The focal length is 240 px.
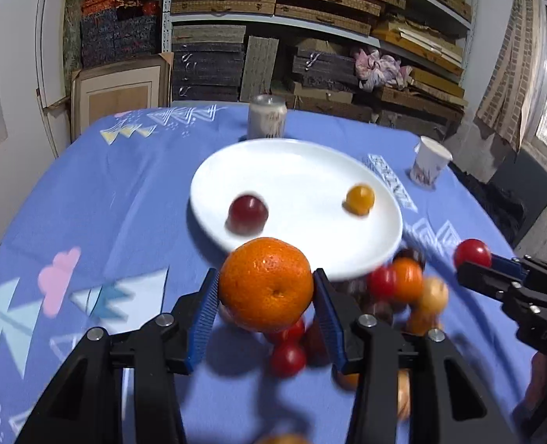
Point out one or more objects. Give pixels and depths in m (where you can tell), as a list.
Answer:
- small yellow-orange fruit (360,199): 0.284 m
- tomato (471,252)
- tin can (266,121): 0.358 m
- paper cup (429,164): 0.366 m
- dark red fruit (248,212): 0.230 m
- white oval plate (300,164): 0.363 m

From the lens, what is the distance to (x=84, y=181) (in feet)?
0.919

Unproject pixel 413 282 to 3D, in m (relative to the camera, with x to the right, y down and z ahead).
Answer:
(0.133, 0.058, 0.195)

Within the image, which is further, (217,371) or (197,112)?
(197,112)

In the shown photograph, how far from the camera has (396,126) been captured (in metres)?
1.246

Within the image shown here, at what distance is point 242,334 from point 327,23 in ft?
4.489

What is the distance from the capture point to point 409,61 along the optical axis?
1.060m

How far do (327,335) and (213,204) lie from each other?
21.4cm

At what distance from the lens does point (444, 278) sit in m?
0.243

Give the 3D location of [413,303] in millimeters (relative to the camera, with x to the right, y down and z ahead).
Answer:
(142, 83, 204)

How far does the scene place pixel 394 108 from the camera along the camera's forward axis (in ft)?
3.914

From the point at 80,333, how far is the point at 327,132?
1.791 feet

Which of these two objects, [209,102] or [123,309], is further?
[209,102]

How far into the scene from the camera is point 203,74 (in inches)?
42.79

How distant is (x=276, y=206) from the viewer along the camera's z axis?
293 mm

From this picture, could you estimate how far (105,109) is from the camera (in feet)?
3.166

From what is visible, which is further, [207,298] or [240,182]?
[240,182]

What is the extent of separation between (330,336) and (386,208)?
249 mm
